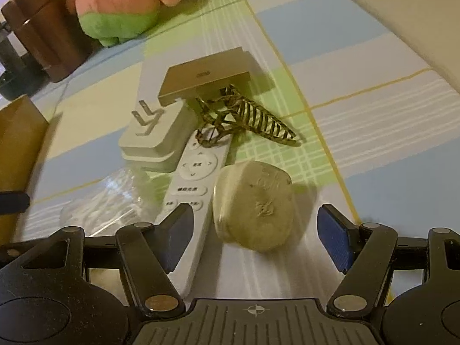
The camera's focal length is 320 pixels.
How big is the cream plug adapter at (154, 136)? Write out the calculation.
Actual span ≈ 6.3 cm
Edge pixels: (139, 166), (173, 102)
Span in the image = sqrt((173 - 139)^2 + (166 - 102)^2) = 72 px
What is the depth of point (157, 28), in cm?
49.5
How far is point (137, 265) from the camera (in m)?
0.071
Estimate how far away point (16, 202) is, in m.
0.192
